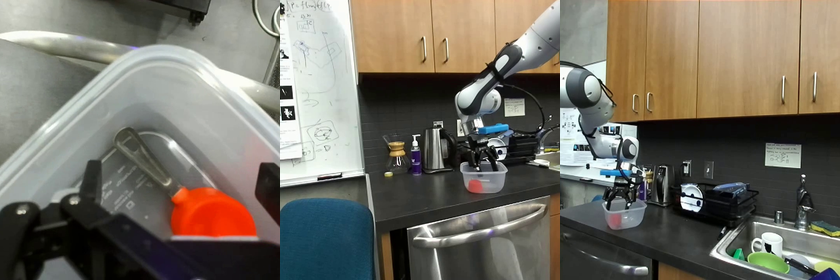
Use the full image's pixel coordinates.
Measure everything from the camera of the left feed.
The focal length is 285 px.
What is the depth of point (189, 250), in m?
0.088
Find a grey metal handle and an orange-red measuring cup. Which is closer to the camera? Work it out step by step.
Grey metal handle: pixel (147, 161), depth ≈ 21.8 cm
Orange-red measuring cup: pixel (213, 214), depth ≈ 19.7 cm
Depths: 19.7 < 21.8
Closer: orange-red measuring cup
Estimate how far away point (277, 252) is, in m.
0.089
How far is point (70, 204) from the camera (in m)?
0.109
